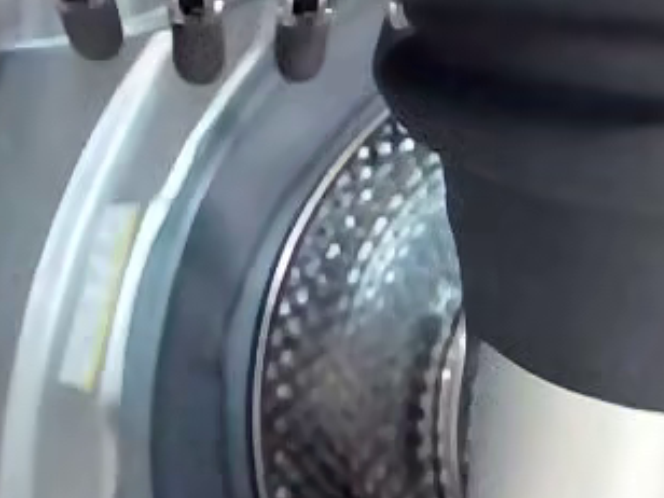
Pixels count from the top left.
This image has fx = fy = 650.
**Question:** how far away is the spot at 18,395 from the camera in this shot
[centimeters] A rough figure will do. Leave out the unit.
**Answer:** 28

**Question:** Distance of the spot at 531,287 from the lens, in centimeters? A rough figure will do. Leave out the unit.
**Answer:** 6

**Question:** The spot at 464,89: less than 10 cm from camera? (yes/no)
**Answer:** Yes

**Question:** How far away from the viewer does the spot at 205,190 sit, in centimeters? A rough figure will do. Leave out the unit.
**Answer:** 27

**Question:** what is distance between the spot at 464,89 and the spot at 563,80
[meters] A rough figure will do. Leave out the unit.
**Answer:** 0.01

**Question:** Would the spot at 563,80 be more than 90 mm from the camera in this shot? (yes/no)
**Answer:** No

